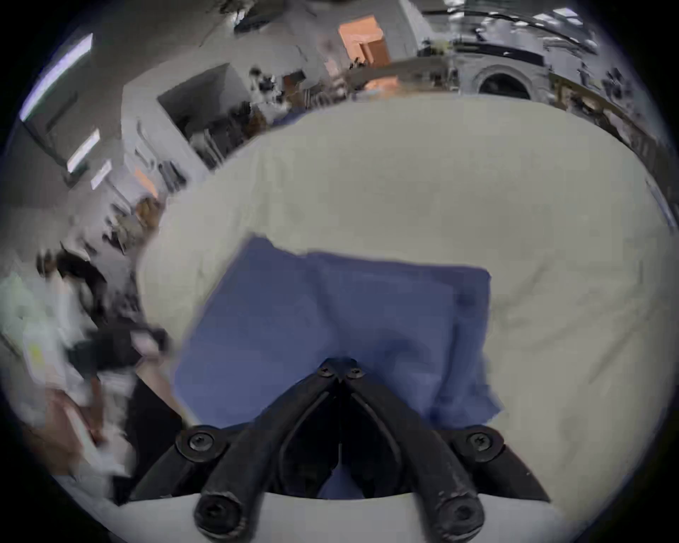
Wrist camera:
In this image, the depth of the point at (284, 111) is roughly 2.75 meters.
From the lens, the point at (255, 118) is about 3.39 meters away.
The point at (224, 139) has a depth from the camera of 3.37 meters.
